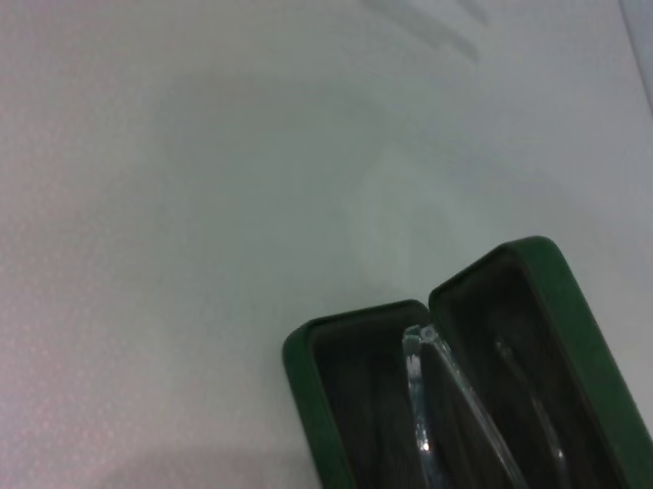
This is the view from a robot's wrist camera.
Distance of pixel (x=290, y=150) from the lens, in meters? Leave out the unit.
0.270

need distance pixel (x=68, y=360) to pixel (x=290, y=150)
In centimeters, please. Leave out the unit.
12.9

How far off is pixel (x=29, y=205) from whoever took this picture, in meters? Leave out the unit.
0.198

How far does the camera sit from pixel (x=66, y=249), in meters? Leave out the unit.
0.199

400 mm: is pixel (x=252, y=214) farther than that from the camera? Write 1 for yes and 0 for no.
0

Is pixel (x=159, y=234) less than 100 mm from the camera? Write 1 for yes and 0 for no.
0

